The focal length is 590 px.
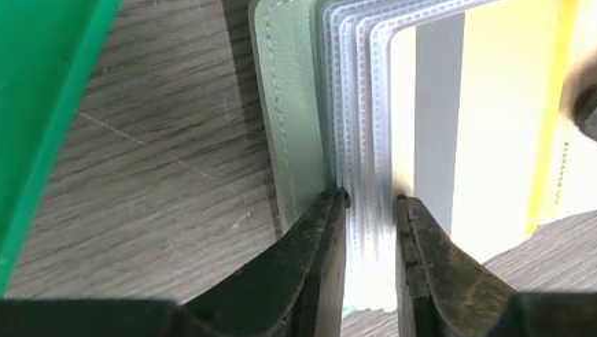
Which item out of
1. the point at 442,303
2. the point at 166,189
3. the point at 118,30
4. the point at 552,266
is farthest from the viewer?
the point at 552,266

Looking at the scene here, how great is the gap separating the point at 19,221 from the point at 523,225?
0.451 feet

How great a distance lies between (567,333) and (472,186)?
130 millimetres

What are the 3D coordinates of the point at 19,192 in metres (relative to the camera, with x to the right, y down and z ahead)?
(-0.038, 0.003, 0.088)

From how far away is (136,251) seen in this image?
0.142m

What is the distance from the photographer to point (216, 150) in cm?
13.5

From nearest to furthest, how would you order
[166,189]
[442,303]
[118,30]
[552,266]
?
[442,303] < [118,30] < [166,189] < [552,266]

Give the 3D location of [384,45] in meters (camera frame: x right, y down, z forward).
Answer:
(0.018, -0.026, 0.124)

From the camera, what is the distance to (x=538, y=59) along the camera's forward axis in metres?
0.143

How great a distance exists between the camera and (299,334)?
0.234 feet

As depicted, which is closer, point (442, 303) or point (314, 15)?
point (442, 303)

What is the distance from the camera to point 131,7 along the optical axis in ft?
0.367

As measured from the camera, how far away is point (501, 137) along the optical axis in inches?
5.97

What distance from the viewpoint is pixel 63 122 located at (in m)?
0.086

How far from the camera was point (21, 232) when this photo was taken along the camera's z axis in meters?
0.092

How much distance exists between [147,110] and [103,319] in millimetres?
93

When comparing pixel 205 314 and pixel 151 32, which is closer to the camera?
pixel 205 314

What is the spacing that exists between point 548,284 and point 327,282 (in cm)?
15.9

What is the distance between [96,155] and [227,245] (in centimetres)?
4.1

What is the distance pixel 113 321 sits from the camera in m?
0.036

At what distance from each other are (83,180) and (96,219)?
1.1cm

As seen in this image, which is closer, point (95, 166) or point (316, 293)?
point (316, 293)

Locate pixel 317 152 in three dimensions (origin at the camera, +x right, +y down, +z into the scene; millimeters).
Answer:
(5, -4, 142)
